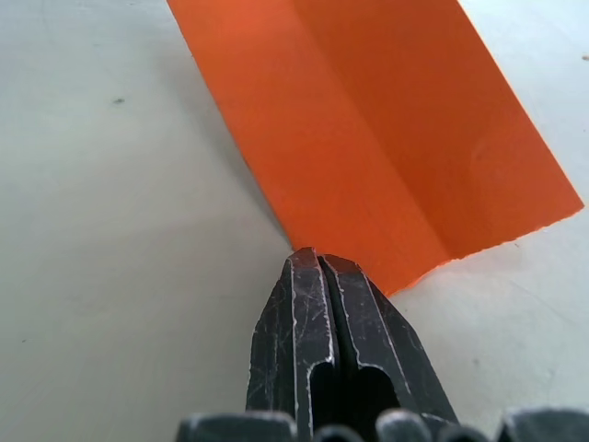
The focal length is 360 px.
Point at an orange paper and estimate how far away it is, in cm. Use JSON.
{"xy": [398, 158], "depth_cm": 11.5}
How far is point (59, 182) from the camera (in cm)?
10.9
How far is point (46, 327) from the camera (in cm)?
9.2
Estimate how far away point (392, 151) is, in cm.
11.5
